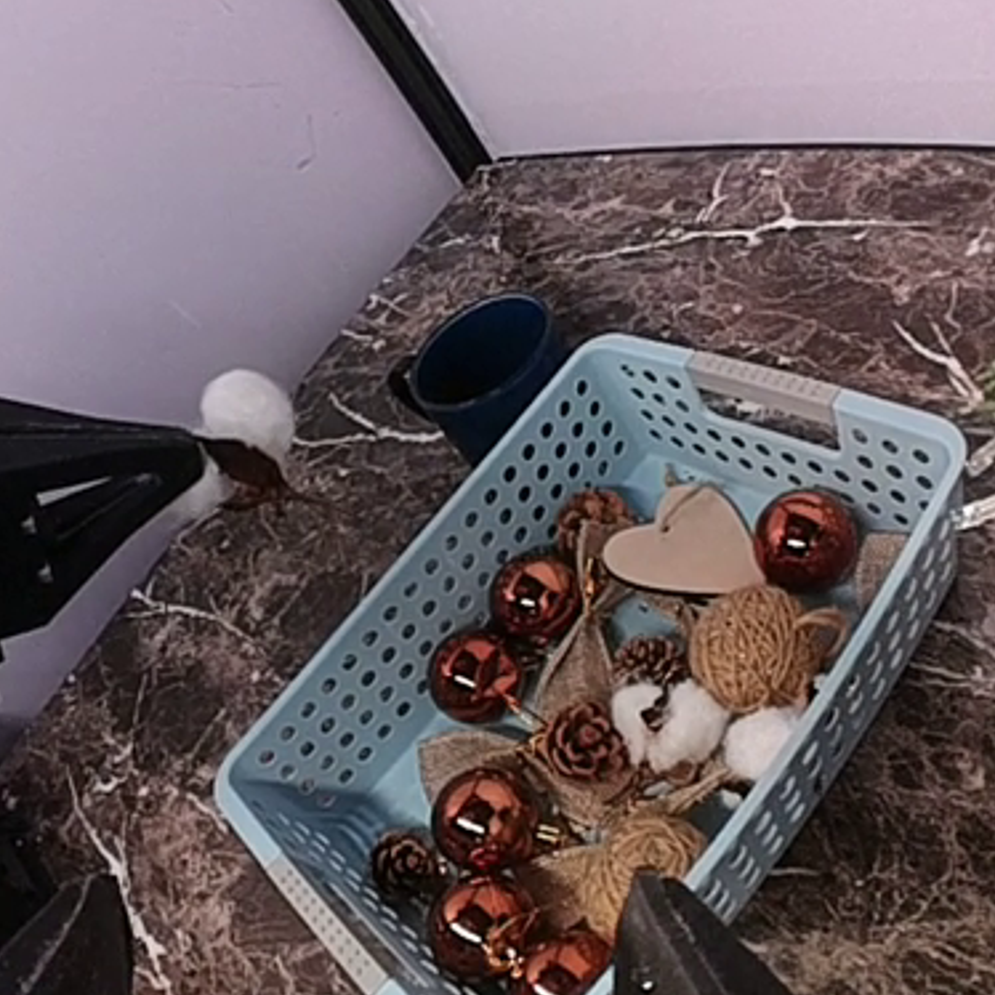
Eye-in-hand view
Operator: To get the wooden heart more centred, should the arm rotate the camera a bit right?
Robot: Yes.
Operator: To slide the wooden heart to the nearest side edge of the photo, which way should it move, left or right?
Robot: Right.
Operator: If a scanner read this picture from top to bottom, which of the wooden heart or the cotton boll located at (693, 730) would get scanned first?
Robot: The wooden heart.
